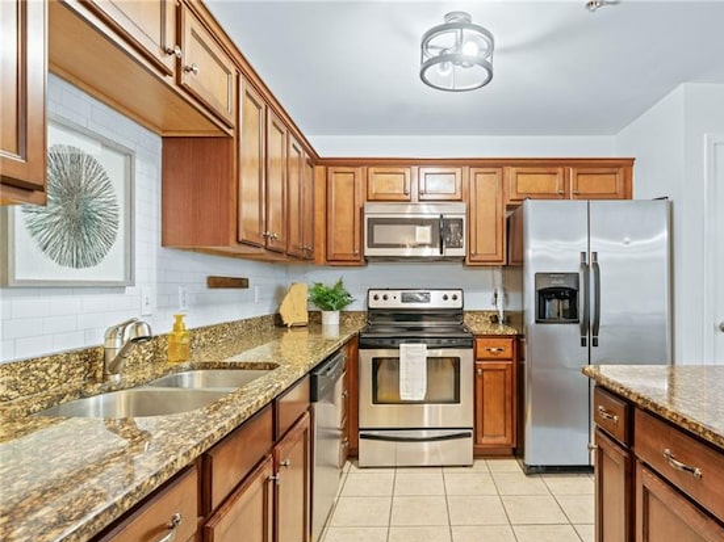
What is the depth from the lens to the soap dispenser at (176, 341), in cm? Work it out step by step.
Edges: (178, 313), (178, 363)
Real size across the view ≈ 21.3 cm
Size in the image = 363 − 313 = 50 px
Focal length ≈ 440 px
Depth = focal length × real size / size in the image = 440 × 21.3 / 50 = 187.4 cm
